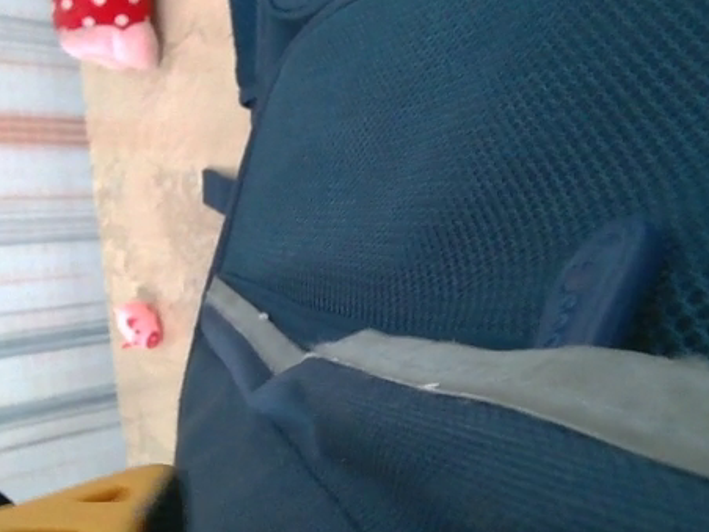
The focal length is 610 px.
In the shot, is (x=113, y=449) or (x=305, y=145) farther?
(x=113, y=449)

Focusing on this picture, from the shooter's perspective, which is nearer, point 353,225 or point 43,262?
point 353,225

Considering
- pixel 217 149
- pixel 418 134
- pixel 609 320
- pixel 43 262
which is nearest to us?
pixel 609 320

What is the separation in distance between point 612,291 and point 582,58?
0.052 metres

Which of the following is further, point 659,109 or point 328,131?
point 328,131

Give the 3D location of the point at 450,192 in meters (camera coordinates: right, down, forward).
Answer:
(0.023, -0.017, 0.147)

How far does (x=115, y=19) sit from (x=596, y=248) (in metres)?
0.431

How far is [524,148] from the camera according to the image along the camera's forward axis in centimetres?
13.3

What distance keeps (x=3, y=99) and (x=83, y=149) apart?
0.310ft

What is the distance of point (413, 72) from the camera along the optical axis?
0.170 metres

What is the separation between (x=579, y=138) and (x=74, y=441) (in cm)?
68.2

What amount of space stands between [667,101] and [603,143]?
13mm

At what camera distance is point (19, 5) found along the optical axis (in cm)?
64.4

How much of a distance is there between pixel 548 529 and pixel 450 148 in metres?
0.098

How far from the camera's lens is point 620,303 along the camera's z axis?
10.3 cm

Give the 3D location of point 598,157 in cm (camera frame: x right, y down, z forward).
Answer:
(4.6, -2.1, 12.0)

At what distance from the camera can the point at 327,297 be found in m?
0.178

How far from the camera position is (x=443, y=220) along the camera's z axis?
0.147 meters

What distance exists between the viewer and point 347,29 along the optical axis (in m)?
0.202

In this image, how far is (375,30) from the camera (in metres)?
0.189

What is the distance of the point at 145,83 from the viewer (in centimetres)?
50.5

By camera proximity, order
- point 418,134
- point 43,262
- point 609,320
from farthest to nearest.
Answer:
point 43,262, point 418,134, point 609,320

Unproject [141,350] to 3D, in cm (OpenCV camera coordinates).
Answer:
(-19.9, 7.9, 56.0)
